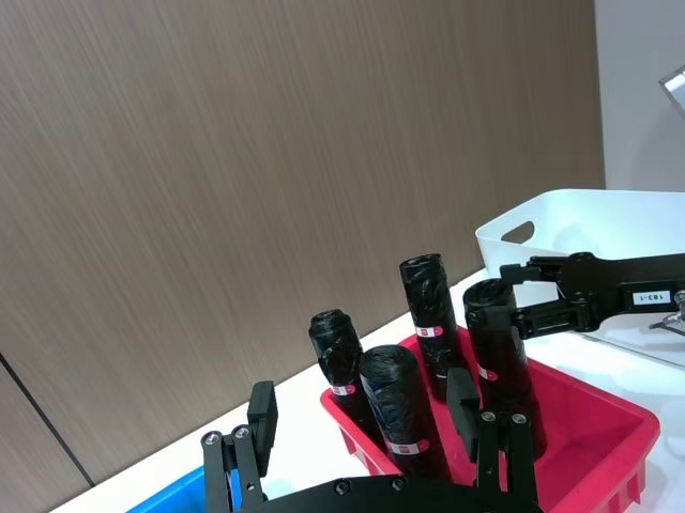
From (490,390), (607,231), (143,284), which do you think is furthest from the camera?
(607,231)

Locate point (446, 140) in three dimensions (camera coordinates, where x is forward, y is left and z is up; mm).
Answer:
(663, -161, 173)

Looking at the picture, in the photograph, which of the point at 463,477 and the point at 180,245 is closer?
the point at 463,477

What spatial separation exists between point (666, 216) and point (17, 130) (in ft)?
2.497

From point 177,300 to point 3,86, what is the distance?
11.12 inches

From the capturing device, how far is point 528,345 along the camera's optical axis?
0.527 m

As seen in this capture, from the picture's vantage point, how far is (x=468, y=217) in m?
0.711

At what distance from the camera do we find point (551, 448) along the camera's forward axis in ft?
1.238

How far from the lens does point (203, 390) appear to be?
556 millimetres

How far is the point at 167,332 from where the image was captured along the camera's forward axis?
0.524 metres

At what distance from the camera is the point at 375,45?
58.1cm

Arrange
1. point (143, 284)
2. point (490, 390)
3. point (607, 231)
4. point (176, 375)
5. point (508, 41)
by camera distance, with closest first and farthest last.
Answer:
1. point (490, 390)
2. point (143, 284)
3. point (176, 375)
4. point (607, 231)
5. point (508, 41)

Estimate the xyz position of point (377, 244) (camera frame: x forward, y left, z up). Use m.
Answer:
(0.640, -0.049, 0.010)

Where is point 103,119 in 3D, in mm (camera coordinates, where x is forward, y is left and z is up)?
(457, 264, 144)

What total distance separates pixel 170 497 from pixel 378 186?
0.452 metres

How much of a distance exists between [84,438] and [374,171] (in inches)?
19.91

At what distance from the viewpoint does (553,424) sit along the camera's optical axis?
389mm

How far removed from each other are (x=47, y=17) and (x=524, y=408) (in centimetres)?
59.0

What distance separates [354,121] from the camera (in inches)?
23.17

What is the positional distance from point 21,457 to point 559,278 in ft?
1.947

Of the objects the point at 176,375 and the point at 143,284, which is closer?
the point at 143,284

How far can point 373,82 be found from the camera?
1.935ft
